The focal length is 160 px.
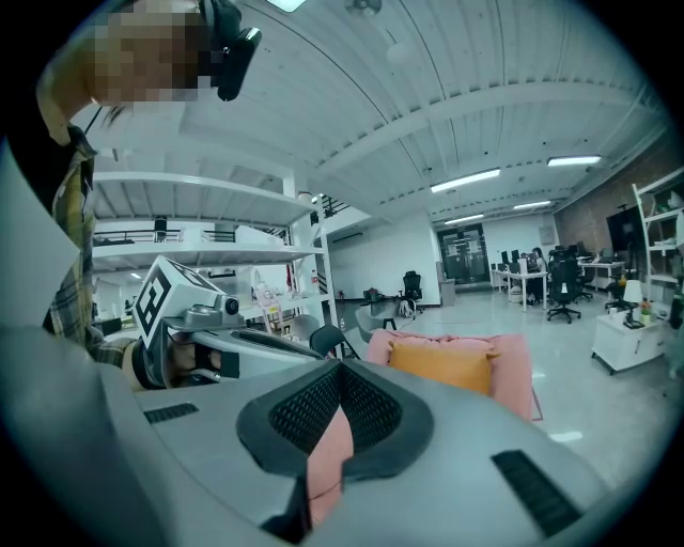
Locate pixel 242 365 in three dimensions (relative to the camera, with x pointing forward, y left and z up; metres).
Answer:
(0.095, 0.072, -0.063)

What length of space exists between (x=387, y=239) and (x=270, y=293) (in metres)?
4.366

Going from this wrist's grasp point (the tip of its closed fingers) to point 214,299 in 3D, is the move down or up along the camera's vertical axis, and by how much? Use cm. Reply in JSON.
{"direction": "up", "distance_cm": 3.0}

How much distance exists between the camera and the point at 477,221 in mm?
4323

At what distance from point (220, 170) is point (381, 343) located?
341.3 centimetres

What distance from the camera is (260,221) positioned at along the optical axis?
1536mm

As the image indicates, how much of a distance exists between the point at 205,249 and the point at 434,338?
48.99 inches

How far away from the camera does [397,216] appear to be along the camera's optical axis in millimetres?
4532

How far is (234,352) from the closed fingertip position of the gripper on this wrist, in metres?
0.070

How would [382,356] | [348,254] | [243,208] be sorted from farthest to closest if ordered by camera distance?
[348,254], [243,208], [382,356]

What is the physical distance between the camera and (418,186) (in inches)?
118.24

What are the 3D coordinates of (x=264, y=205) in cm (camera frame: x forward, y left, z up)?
(120.7, 65.5, 60.8)

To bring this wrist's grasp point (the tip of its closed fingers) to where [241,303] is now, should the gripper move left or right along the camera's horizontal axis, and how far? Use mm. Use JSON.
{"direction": "left", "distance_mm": 682}

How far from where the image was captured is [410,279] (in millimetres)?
4288

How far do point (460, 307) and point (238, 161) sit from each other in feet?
17.273

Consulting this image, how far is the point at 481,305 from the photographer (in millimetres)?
3349

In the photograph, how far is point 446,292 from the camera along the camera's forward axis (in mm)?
4141

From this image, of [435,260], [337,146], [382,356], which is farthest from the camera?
[435,260]

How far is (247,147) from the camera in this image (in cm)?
136.1

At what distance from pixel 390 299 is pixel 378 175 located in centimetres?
339.0

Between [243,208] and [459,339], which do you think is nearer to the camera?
[459,339]

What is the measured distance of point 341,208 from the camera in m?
4.524

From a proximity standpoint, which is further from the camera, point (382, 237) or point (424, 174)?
point (382, 237)

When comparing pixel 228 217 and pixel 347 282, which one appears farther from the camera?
pixel 347 282

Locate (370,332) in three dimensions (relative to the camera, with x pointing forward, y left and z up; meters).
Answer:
(1.459, -0.261, -0.518)

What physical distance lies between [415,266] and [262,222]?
4.101 meters

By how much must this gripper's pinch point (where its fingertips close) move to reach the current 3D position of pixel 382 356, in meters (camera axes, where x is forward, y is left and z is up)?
(0.549, -0.180, -0.292)
